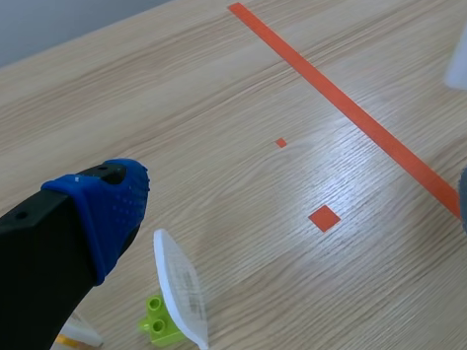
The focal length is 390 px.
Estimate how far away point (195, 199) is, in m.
0.338
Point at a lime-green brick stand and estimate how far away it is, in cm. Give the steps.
Pixel: (164, 332)
Endpoints: (146, 305), (169, 344)
Size in pixels = √((169 - 146)² + (344 - 305)²) = 45 px
Actual size ≈ 3.1 cm
Depth = focal length · actual size / size in pixels = 390 · 3.1 / 45 = 26.9 cm
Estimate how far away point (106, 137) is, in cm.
38.3
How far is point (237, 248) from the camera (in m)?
0.311
